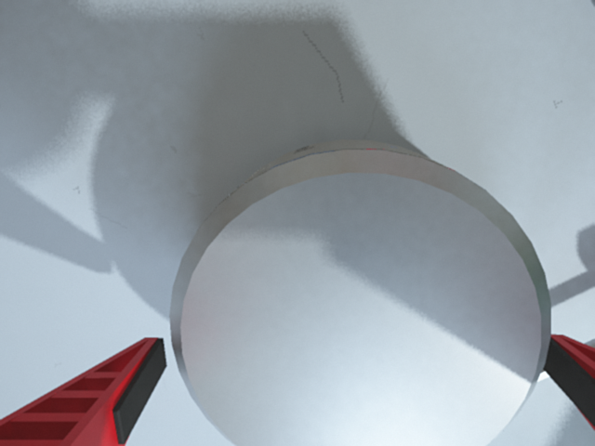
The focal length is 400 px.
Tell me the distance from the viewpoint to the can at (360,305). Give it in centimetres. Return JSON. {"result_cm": 8.5}
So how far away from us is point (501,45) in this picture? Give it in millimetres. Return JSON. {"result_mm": 101}
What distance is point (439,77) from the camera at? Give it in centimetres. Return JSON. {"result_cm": 10.4}
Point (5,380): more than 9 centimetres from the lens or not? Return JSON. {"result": true}
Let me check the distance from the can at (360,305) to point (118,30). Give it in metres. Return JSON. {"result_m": 0.093}
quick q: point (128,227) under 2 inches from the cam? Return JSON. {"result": false}
